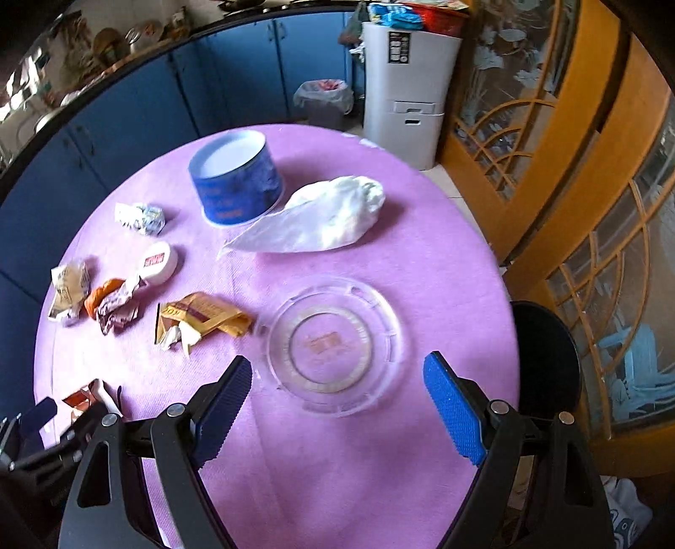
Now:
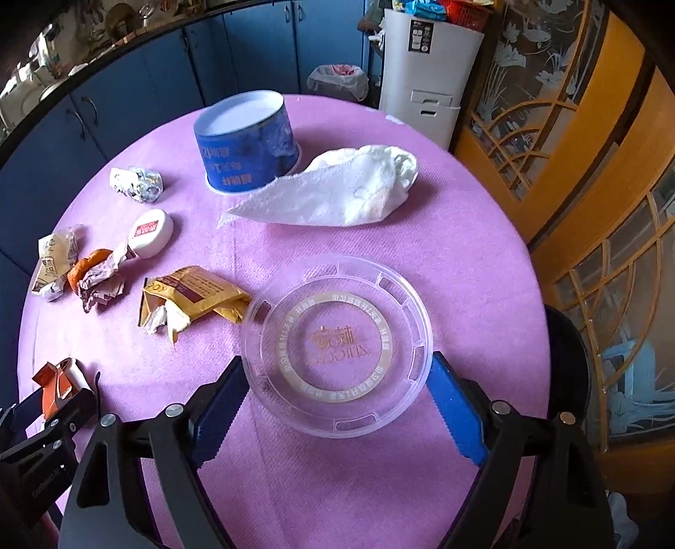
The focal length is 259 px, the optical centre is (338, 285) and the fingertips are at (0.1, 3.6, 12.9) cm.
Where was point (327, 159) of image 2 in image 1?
[304, 194]
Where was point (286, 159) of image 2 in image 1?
[271, 192]
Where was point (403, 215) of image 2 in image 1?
[374, 235]
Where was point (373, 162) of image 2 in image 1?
[343, 193]
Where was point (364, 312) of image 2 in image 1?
[342, 321]
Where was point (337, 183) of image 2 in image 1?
[313, 214]
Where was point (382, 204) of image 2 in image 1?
[353, 229]
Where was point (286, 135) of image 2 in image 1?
[269, 172]
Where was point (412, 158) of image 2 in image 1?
[379, 184]
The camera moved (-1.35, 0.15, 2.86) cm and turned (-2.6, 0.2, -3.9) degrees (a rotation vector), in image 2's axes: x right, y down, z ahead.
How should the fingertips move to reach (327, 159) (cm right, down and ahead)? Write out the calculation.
Match in image 1: (304, 194)
Lens distortion: too large to triangulate
Depth ≈ 14.3 cm
Right of the camera ≈ -0.6 cm
Down from the camera ≈ -7.6 cm
Offset = (right, down, depth) - fingertips = (-0.6, -7.6, 14.3) - (0.1, 3.6, 12.9) = (-0.7, -11.2, 1.4) cm
Would closing now pinch that exact spot? no
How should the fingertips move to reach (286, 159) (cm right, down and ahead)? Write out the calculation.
Match in image 1: (271, 192)
Lens distortion: too large to triangulate
Depth ≈ 17.3 cm
Right of the camera ≈ -3.9 cm
Down from the camera ≈ -9.3 cm
Offset = (right, down, depth) - fingertips = (-3.9, -9.3, 17.3) - (0.1, 3.6, 12.9) = (-4.0, -12.9, 4.4) cm
Would closing now pinch that exact spot? no
